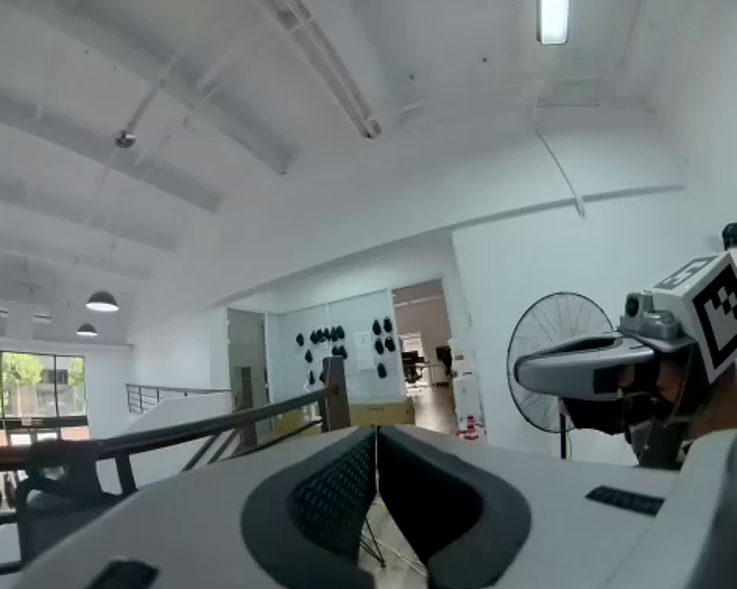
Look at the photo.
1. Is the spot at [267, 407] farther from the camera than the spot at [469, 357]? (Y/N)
N
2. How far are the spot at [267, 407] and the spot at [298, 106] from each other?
About 268 cm apart.
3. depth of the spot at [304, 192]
Roughly 246 cm.
